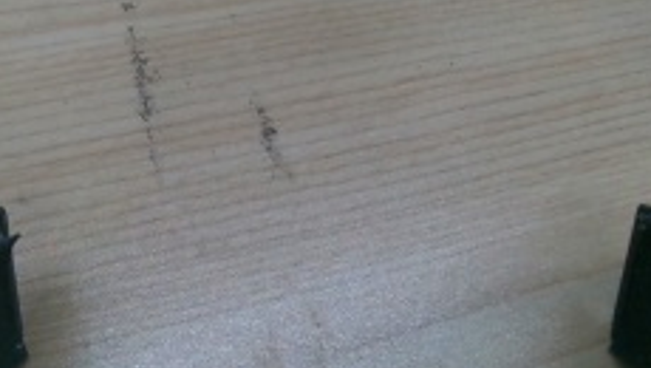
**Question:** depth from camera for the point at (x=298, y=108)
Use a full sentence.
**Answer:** From the lens, the point at (x=298, y=108) is about 11.8 centimetres away.

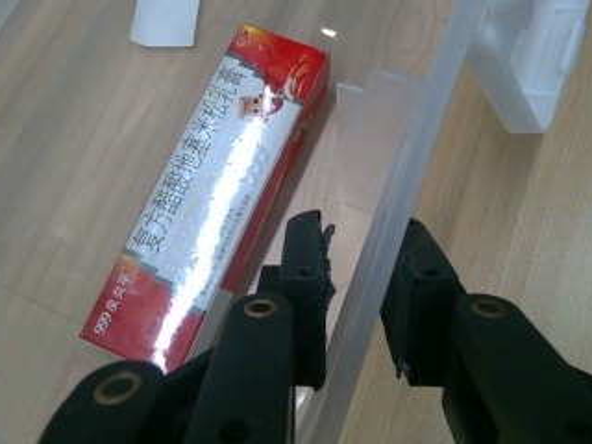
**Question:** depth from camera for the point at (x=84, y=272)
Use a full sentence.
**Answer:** From the lens, the point at (x=84, y=272) is about 18.3 centimetres away.

